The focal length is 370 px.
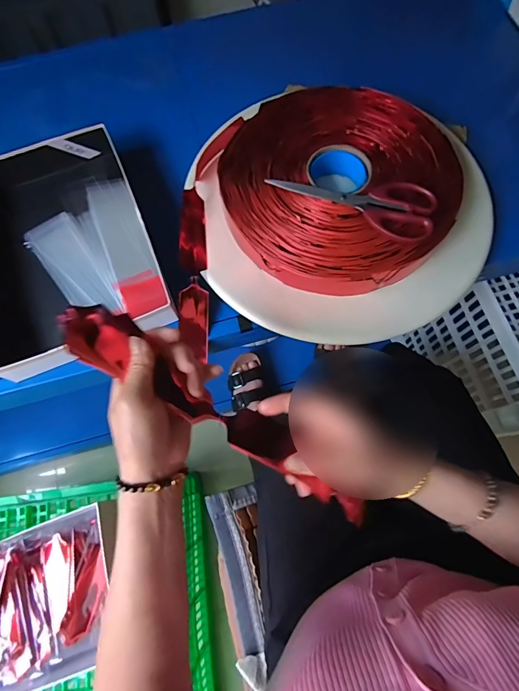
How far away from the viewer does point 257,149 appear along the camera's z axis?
1.586 feet

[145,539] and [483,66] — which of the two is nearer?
[145,539]

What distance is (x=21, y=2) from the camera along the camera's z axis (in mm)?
960

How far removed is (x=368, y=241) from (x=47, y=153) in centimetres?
46.4

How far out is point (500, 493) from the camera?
1.022 feet

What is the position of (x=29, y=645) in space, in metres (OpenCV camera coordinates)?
(-0.321, 0.420, 0.515)

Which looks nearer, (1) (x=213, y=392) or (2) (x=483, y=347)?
(2) (x=483, y=347)

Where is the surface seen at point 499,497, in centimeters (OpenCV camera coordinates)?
(20.2, 12.8, 31.0)

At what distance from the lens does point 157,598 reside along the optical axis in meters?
0.288

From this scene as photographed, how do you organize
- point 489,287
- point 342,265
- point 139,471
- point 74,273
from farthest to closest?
point 489,287 → point 74,273 → point 342,265 → point 139,471

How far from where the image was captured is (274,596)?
46.5 cm

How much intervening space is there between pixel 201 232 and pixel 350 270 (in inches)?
8.06

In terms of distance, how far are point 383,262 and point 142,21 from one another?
118.2 centimetres

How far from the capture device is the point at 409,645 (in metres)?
0.234

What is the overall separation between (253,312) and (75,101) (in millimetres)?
500

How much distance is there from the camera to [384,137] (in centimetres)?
48.6

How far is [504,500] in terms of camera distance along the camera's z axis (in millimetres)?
309

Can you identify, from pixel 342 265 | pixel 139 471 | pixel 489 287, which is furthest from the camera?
pixel 489 287

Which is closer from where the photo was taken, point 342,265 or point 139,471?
point 139,471

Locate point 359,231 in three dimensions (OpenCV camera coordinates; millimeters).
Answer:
(119, -135, 439)

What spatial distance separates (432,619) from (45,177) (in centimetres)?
65.9

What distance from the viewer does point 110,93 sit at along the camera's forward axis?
61.6 cm

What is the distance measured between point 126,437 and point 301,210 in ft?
1.086
